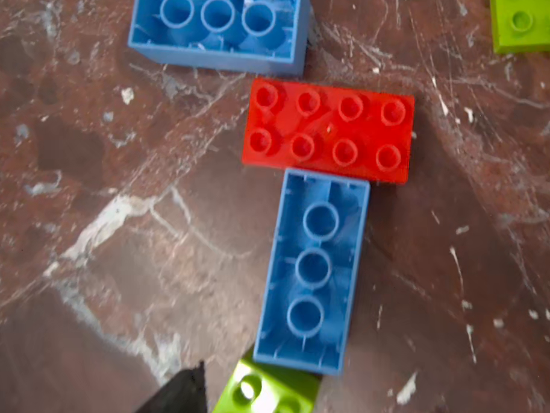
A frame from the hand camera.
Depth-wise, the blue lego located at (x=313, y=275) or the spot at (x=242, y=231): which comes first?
the blue lego located at (x=313, y=275)
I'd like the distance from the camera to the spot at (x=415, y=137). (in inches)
It's 6.4 in away.
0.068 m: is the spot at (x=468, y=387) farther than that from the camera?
yes
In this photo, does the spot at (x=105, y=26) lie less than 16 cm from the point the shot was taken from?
no
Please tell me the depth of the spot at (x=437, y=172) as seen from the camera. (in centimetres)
Depth: 16.1 cm.
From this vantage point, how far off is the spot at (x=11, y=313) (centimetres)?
Estimated at 20.8 cm.
